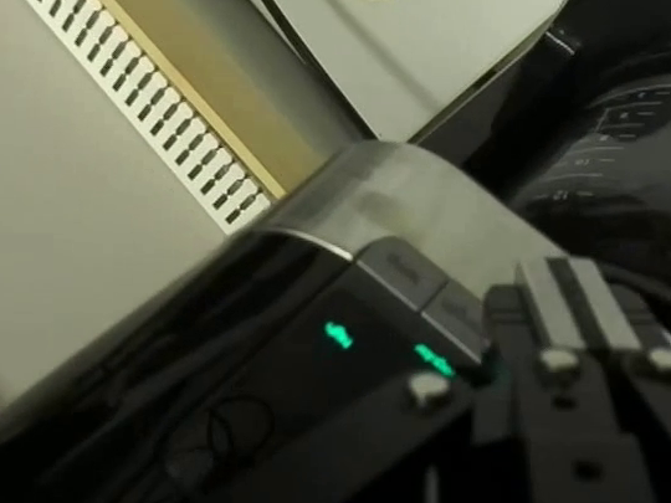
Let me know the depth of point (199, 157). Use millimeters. 616
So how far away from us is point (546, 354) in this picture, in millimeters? 129
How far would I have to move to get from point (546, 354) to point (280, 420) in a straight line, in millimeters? 48
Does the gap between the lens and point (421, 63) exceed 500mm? Yep.
